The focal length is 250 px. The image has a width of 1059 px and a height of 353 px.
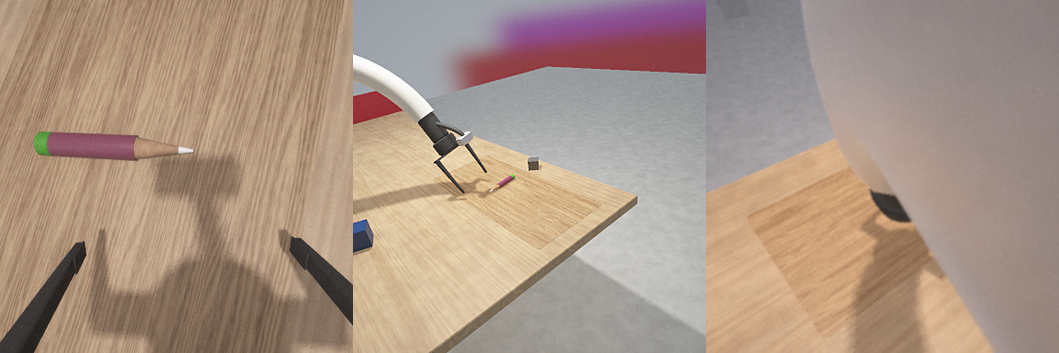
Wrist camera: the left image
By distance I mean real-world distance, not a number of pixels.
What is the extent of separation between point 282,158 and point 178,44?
0.375 feet

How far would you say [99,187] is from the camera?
17.5 cm

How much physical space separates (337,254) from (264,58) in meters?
0.137

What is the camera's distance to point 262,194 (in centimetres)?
16.3

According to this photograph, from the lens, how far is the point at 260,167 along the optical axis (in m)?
0.167

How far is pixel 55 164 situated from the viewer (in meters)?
0.181

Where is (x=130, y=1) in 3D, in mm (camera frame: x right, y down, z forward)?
(-38, -143, 202)

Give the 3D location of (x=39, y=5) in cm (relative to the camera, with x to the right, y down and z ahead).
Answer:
(-12.0, -14.9, 21.2)

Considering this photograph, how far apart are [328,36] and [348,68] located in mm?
27

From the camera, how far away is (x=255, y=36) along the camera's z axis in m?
0.185

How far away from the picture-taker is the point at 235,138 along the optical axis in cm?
17.2

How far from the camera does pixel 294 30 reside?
0.183 metres

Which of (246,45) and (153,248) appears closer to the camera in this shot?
(153,248)

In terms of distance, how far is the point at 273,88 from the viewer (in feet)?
0.578

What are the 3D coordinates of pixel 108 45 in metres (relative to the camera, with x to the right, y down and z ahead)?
(-0.054, -0.104, 0.196)

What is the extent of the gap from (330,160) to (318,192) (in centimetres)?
2.2

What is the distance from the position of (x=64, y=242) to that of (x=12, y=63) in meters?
0.156

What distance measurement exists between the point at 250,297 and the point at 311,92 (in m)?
0.138

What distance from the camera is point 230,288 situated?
15.4 centimetres
